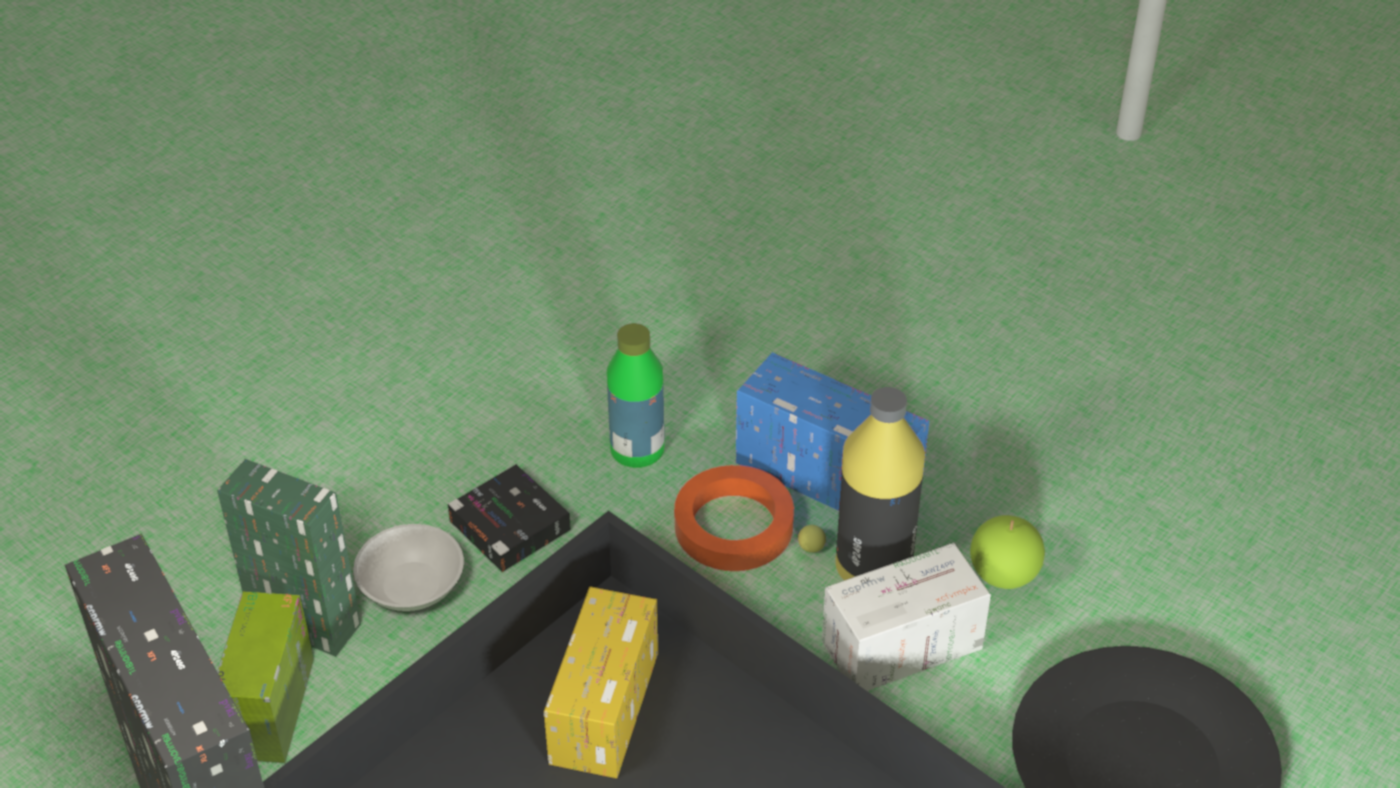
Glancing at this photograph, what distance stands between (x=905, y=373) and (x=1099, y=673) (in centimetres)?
40.7

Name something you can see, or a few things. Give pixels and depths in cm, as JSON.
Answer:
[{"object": "bottle", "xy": [879, 489], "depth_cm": 170.5}, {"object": "box", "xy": [292, 548], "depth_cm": 166.1}]

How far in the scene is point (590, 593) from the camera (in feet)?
5.573

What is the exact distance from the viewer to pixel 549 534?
1832mm

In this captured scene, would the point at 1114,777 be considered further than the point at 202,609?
No

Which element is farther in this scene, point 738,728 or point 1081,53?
point 1081,53

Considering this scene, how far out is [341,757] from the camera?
1.617 meters

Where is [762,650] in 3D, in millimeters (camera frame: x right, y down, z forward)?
(52, 215, 1691)

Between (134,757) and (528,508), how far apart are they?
43.6 centimetres

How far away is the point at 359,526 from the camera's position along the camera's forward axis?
1856mm

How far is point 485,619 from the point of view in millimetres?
1682

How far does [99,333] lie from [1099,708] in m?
1.058

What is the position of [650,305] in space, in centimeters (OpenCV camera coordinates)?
(-5.1, -9.1, 207.2)

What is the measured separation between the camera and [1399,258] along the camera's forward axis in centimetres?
212.4

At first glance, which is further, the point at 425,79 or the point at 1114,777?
the point at 425,79

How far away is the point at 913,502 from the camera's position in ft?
5.685

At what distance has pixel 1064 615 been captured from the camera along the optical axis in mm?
1780

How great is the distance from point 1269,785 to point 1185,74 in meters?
1.010
